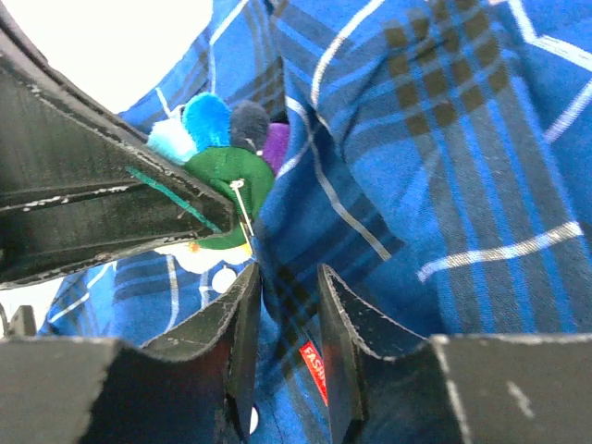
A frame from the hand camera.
- Say the depth of the shirt at (453, 177). In centimetres, please. Number only.
= 10.4
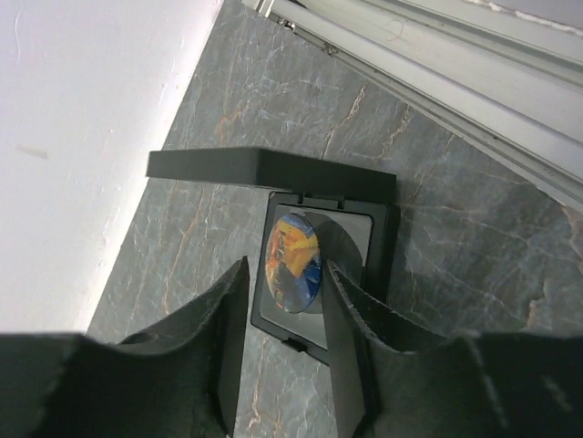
- Say the depth of the open black case at (383, 265). In centimetres, please. Number only.
= 13.9
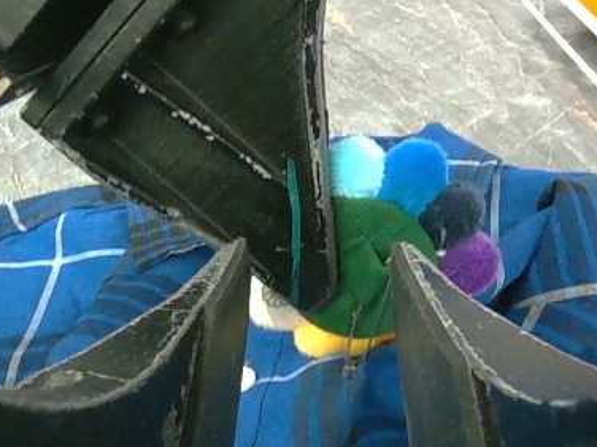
- Say the depth of point (377, 236). In centimetres, please. Number only.
= 16.1
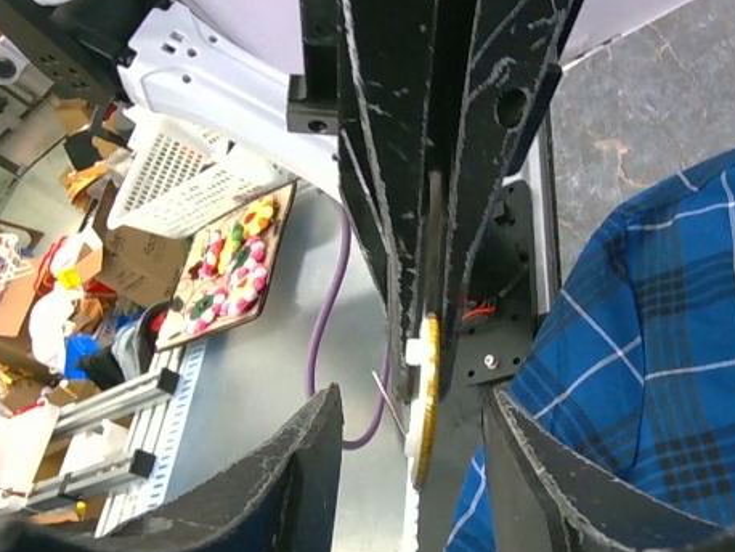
- Say the depth of the brooch at (427, 389). In centimetres, please. Number only.
= 14.8
